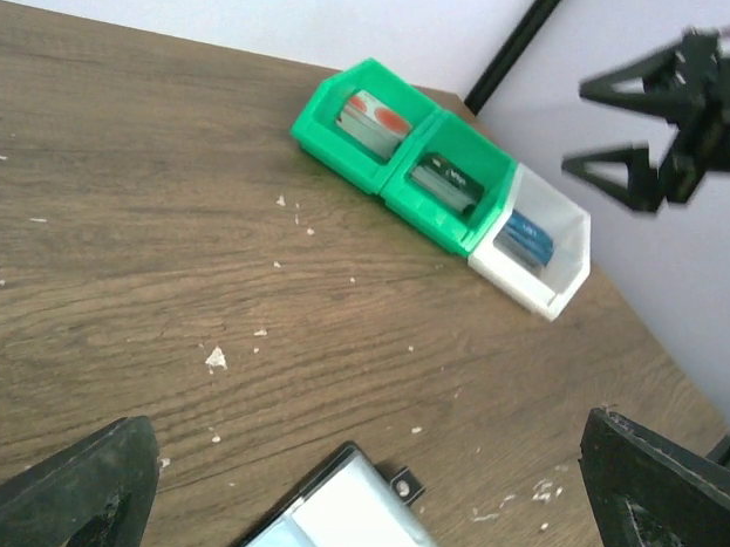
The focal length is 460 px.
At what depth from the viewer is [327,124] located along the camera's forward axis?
1.915 ft

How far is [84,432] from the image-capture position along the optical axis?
0.266m

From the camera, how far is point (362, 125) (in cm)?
59.2

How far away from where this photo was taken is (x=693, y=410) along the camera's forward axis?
22.76 inches

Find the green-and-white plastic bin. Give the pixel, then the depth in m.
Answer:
(538,289), 0.510 m

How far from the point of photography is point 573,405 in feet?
1.570

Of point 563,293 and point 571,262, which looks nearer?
point 563,293

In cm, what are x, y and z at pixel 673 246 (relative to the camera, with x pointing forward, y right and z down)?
(67.2, 45.7, -4.0)

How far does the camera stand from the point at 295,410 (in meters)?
0.335

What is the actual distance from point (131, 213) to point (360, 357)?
0.735 feet

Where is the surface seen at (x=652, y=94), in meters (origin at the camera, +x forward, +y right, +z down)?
(0.313, 0.198, -0.124)

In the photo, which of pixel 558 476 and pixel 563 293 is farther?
pixel 563 293

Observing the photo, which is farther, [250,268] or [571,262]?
[571,262]

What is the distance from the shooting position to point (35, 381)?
271 mm

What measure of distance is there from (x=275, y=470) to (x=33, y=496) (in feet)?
0.854

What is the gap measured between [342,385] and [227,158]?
0.866 feet

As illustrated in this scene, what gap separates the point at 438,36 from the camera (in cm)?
76.2

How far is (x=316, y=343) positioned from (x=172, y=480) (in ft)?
0.483
